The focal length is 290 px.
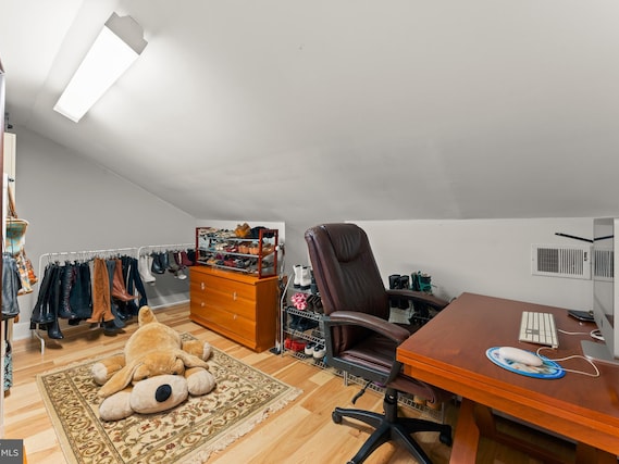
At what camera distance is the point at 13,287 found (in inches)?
62.3

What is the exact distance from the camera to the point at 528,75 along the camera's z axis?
1062mm

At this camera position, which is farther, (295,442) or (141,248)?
(141,248)

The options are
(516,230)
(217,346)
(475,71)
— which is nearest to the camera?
(475,71)

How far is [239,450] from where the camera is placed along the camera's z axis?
1.52 m

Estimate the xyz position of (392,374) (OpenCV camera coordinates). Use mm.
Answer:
(339, 590, 1231)

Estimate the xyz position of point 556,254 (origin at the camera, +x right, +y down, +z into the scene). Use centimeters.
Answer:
(143, 13, 177)

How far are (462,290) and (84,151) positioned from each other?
3780 millimetres

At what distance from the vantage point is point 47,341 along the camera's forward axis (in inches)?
106

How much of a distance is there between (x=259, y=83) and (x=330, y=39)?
1.42 feet

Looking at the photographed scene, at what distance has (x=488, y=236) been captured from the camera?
1.98 meters

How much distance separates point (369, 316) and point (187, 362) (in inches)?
60.2

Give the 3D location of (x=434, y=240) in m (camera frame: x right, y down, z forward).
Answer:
(0.91, 0.06, 2.21)

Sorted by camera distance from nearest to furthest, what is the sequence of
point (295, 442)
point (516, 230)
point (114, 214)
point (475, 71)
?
point (475, 71)
point (295, 442)
point (516, 230)
point (114, 214)

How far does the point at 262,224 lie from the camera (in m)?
3.34

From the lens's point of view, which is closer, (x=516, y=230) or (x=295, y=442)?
(x=295, y=442)

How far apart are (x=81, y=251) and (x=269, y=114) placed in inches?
114

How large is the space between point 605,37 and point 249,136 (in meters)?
1.55

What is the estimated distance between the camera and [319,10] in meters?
1.01

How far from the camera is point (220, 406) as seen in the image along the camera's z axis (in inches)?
72.2

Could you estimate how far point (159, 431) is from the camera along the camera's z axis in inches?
63.4

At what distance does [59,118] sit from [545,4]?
3170mm

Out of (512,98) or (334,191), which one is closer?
(512,98)
